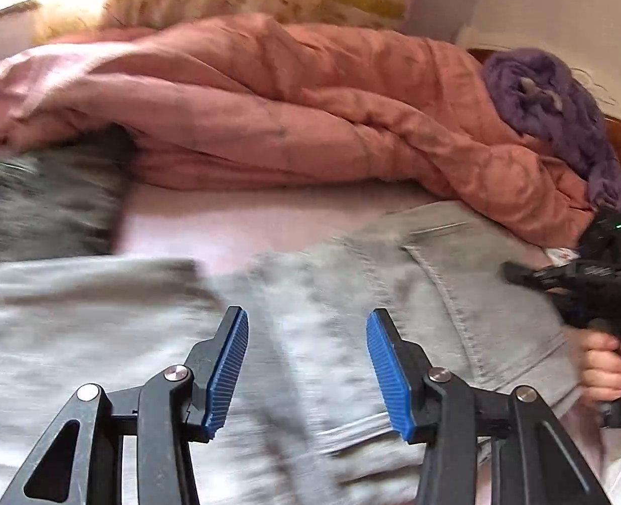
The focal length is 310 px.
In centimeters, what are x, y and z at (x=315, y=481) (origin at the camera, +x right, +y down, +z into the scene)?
(0.4, 14.7, 15.8)

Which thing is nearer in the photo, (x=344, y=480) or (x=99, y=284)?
(x=344, y=480)

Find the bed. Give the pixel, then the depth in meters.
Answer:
(215, 227), 0.331 meters

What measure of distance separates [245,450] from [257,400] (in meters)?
0.04

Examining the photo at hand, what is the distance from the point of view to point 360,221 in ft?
1.33

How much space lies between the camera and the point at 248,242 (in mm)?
326

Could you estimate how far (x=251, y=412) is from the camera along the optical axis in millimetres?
173

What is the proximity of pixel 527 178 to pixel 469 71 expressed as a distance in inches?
14.04

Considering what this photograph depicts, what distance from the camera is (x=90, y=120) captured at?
0.29 m

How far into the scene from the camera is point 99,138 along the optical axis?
30.8 centimetres

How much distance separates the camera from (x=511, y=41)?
998mm

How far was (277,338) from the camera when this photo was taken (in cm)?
23.0

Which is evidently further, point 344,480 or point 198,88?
point 198,88

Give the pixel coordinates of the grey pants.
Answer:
(356, 302)

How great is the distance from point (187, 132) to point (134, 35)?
0.80 meters

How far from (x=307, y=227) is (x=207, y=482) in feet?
0.96

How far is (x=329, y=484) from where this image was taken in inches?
6.16

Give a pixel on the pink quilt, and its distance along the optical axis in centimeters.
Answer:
(306, 111), 41.5 centimeters

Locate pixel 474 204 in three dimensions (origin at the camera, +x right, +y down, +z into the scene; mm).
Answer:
(276, -78, 461)

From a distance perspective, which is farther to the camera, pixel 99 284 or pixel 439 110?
pixel 439 110
